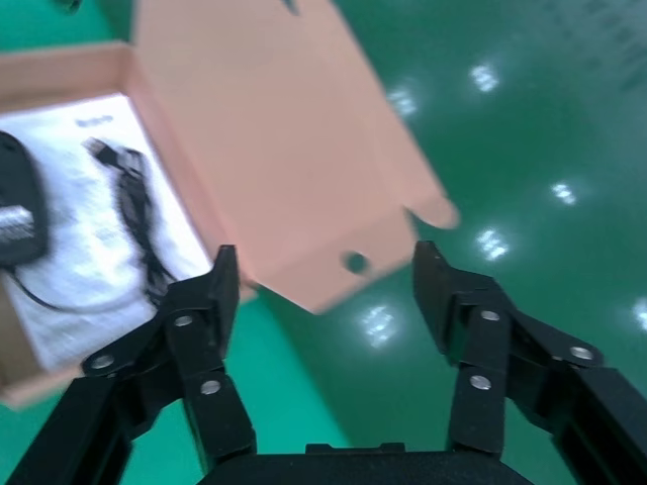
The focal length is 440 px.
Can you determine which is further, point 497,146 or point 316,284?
point 497,146

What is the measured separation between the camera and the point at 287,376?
0.389 metres

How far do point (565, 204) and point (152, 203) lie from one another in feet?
2.028

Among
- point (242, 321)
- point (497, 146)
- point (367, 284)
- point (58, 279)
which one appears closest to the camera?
point (58, 279)

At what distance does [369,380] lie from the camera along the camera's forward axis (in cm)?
43.0

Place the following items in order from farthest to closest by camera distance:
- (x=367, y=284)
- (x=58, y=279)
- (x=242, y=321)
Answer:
1. (x=367, y=284)
2. (x=242, y=321)
3. (x=58, y=279)

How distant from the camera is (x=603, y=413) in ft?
0.284

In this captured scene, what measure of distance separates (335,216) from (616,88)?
0.769 metres

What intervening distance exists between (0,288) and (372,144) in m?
0.367

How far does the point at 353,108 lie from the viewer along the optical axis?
48.9cm

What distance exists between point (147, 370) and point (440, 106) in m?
0.643

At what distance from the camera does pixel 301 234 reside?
39.9 centimetres

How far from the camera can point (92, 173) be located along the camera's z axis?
0.369 metres

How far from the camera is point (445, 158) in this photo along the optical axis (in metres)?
0.617

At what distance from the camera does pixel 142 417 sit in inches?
3.97

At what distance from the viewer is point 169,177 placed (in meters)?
0.401

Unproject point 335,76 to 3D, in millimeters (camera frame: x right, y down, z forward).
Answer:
(12, -184, 490)

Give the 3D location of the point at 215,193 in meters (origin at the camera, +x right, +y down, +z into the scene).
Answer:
(-0.091, -0.041, 0.369)

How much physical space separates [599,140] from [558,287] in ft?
1.104

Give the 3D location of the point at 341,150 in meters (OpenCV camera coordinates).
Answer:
(0.018, -0.096, 0.459)

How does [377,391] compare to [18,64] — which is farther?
[377,391]

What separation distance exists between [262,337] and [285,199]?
0.127 meters

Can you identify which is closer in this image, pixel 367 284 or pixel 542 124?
pixel 367 284
